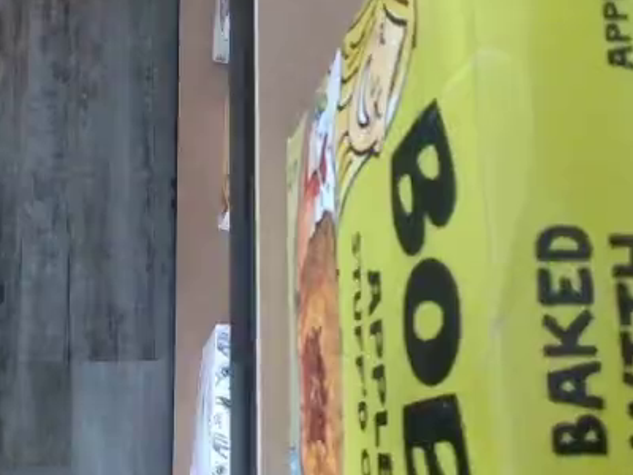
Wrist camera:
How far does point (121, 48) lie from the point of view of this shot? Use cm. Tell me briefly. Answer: The depth is 104.7 cm.
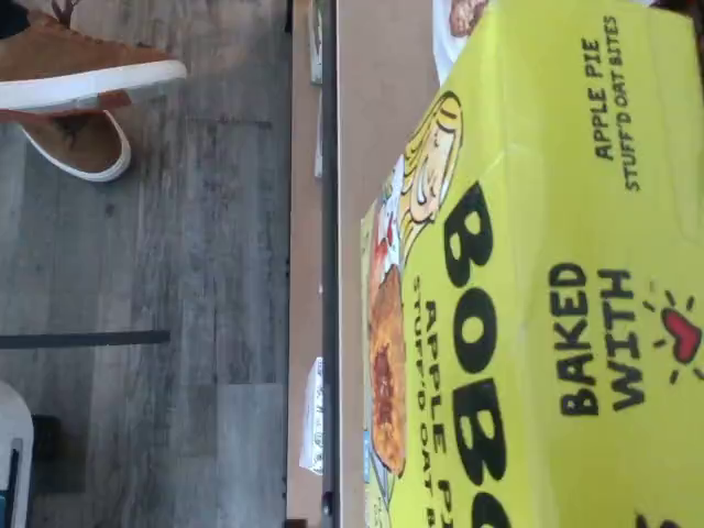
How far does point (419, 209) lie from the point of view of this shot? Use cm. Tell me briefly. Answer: The depth is 18.9 cm.
